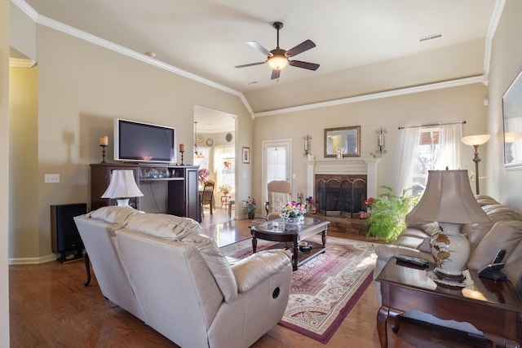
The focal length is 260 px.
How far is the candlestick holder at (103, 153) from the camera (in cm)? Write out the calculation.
Edge pixels: (103, 145), (103, 163)
Actual size parallel to the image plane ≈ 28.8 cm
Size in pixels = 163 - 145 = 18 px
Depth = focal length · actual size / size in pixels = 260 · 28.8 / 18 = 416.0 cm
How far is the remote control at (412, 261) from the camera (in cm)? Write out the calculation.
Edge pixels: (395, 256), (428, 264)
Actual size parallel to the image plane ≈ 24.4 cm
Size in pixels = √((428 - 395)² + (264 - 256)²) = 34 px
Depth = focal length · actual size / size in pixels = 260 · 24.4 / 34 = 186.6 cm
